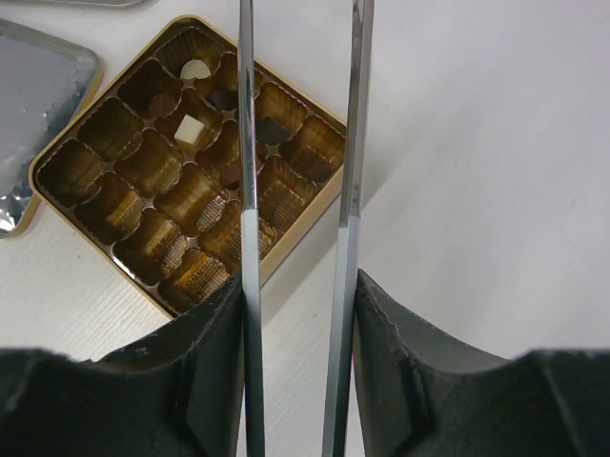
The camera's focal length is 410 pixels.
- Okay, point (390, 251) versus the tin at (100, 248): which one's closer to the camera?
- I'd say the tin at (100, 248).
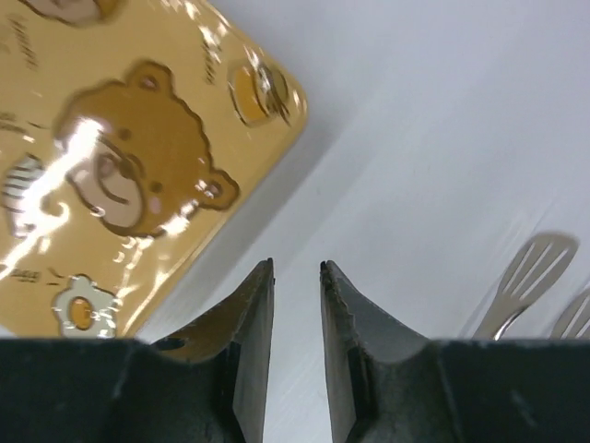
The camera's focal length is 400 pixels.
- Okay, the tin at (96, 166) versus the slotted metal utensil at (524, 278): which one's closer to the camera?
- I'd say the tin.
